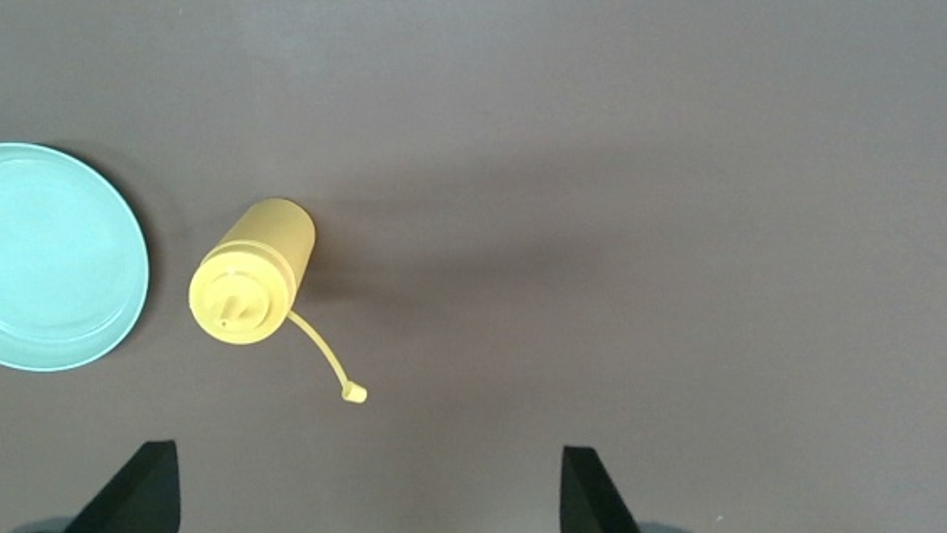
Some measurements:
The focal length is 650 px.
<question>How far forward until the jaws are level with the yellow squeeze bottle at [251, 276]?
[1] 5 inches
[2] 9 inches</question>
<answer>[2]</answer>
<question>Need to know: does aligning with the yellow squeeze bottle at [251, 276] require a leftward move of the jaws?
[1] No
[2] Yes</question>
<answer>[2]</answer>
